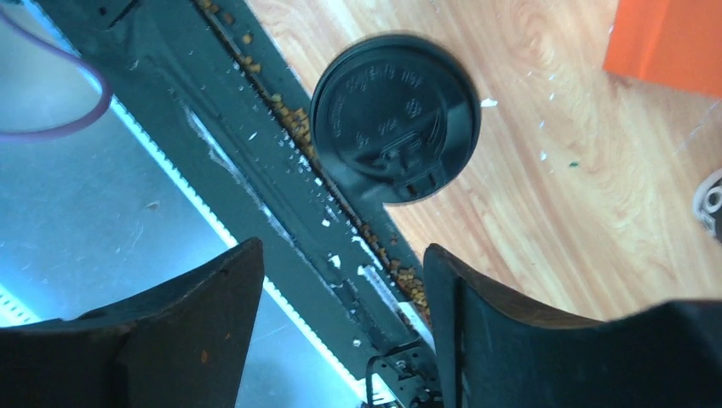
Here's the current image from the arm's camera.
1. How far is the lidded coffee cup from where the picture was taken? A rough figure will do. Don't use digits.
Eighteen centimetres
2. Would you say the lidded coffee cup is wider than 5 centimetres?
Yes
